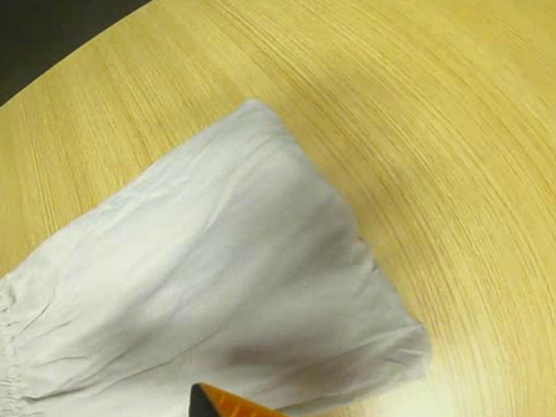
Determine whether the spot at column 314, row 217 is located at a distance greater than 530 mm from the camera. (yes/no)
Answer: no
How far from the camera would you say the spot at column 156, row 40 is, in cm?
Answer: About 40.3 cm from the camera.
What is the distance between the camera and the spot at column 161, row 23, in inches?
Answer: Around 16.2 in.
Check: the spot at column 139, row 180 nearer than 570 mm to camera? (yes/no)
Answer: yes
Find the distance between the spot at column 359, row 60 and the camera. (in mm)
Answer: About 326 mm from the camera.
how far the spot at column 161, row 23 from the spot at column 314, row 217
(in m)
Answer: Approximately 0.325 m.
